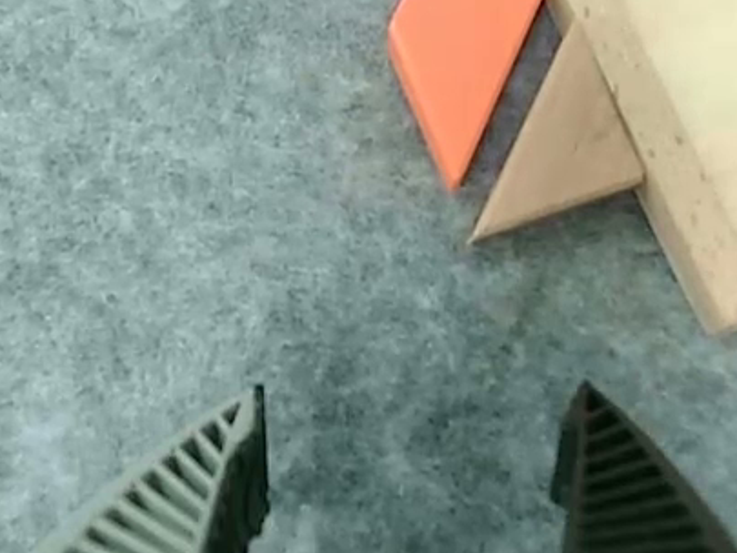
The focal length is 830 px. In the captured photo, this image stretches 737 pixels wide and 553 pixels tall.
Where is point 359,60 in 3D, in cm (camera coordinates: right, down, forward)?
(-0.2, -4.0, 15.4)

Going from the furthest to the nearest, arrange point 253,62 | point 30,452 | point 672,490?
1. point 253,62
2. point 30,452
3. point 672,490

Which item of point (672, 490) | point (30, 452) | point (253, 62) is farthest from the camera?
point (253, 62)

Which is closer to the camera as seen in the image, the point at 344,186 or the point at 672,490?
the point at 672,490

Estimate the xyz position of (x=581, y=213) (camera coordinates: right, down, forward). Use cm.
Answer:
(3.7, -1.1, 14.6)

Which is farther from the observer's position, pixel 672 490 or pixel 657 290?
pixel 657 290

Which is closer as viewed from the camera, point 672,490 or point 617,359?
point 672,490

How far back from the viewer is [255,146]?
5.85 inches

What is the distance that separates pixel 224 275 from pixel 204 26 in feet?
0.160

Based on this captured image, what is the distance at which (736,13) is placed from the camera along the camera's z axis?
150 mm

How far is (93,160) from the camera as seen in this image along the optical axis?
14.6 centimetres

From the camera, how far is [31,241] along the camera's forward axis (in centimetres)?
14.1

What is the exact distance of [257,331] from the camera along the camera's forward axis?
0.455 ft

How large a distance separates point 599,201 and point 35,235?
0.098 metres

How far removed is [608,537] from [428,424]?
0.045 metres

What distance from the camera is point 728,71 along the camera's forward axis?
149mm

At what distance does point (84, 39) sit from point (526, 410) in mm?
104

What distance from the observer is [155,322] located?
0.138 meters

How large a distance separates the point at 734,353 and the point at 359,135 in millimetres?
74

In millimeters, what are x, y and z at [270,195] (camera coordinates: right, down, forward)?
(-17, -14, 146)

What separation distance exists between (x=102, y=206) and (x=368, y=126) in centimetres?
4.9

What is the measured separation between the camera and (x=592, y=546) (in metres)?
0.093

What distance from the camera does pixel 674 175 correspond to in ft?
0.468
